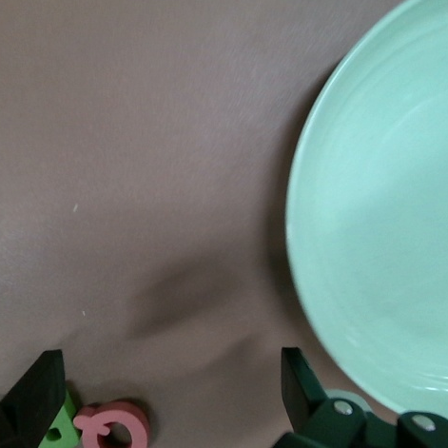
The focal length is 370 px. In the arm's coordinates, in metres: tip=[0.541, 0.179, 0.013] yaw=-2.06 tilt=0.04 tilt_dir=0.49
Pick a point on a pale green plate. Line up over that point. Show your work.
Pale green plate: at (392, 215)
Where the gripper would land: (176, 338)
Error right in the image ≈ 0.103 m
Error up in the image ≈ 0.060 m
Image right, in the arm's axes = (cos(yaw), sin(yaw)) = (cos(-2.06), sin(-2.06)) = (-0.470, -0.883)
Image up, in the arm's axes = (-sin(yaw), cos(yaw)) = (0.883, -0.470)
Move = error right × image right + error up × image up = 0.103 × (-0.470, -0.883) + 0.060 × (0.883, -0.470) = (0.005, -0.119) m
Target = tip + move = (0.541, 0.179) + (0.005, -0.119) = (0.546, 0.060) m
Distance to move = √(0.005² + (-0.119)²) = 0.119 m
Lined up already (within 0.02 m)? 0.119 ≥ 0.02, so no
